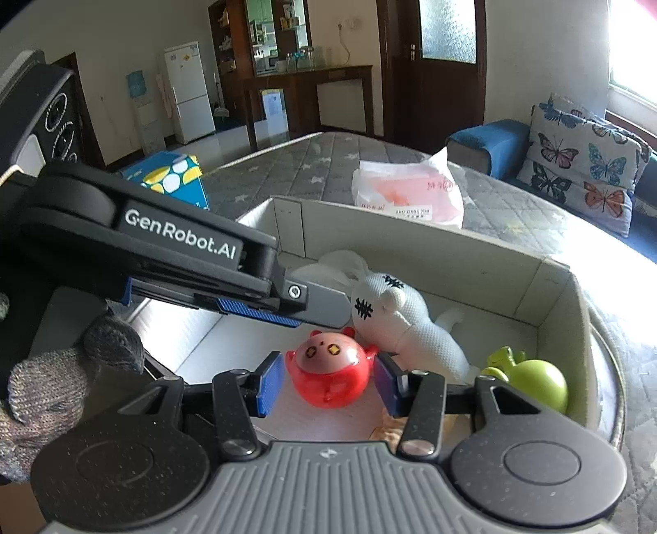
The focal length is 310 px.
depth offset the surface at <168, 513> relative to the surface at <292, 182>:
-44.2 cm
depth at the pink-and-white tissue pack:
30.3 cm
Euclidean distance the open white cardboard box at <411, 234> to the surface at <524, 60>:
182.4 cm
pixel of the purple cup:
not in view
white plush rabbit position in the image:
<394, 312>
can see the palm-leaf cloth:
no
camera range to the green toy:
13.0 cm
